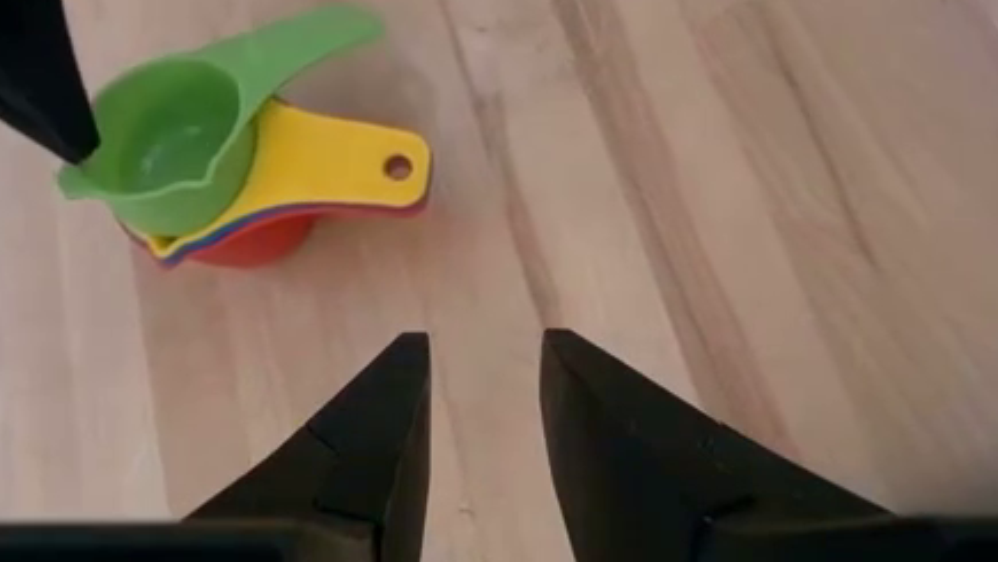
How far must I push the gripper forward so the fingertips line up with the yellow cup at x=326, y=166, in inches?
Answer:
6.8
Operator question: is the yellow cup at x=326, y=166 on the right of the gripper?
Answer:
No
